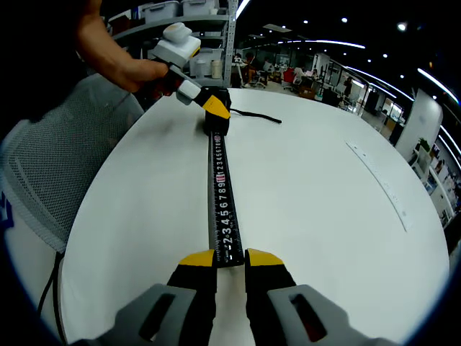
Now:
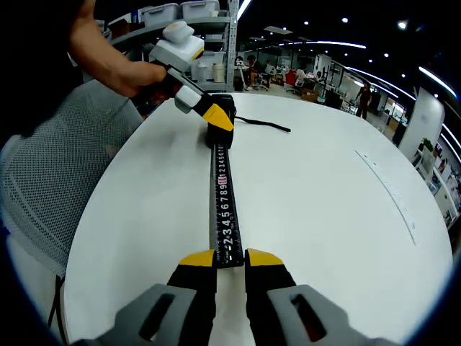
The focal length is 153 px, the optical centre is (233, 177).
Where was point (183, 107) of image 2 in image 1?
[184, 99]
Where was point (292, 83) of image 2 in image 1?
[290, 81]
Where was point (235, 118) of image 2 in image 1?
[231, 110]
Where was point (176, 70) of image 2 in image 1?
[176, 66]
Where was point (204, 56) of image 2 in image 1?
[202, 53]
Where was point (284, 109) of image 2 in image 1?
[279, 104]
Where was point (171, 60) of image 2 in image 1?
[171, 58]
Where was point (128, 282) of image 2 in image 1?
[126, 257]
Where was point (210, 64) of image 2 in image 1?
[208, 60]
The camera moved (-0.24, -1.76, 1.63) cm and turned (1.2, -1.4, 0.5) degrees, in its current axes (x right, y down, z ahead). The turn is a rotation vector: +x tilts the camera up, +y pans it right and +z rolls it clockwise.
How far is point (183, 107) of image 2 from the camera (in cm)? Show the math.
In image 1: (184, 99)
Lens distortion: too large to triangulate
Estimated depth ≈ 21.3 cm
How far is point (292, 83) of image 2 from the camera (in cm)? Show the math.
In image 1: (290, 81)
Lens distortion: too large to triangulate
Estimated depth ≈ 401.7 cm
